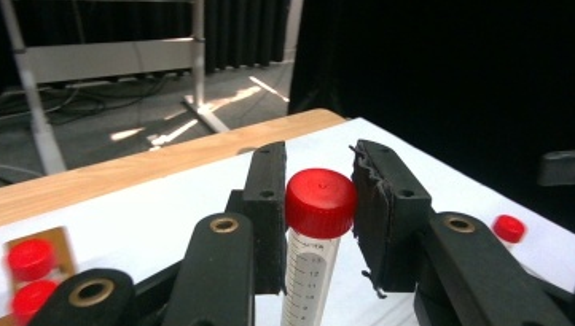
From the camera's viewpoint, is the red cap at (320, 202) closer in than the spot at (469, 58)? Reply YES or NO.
YES

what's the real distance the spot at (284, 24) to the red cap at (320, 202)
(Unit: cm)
about 266.0 centimetres

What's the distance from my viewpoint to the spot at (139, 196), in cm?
about 41.3 centimetres

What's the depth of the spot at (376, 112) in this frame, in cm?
about 142.6 centimetres

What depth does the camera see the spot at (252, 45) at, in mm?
about 2476 millimetres

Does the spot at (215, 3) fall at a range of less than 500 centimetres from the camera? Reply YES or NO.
YES

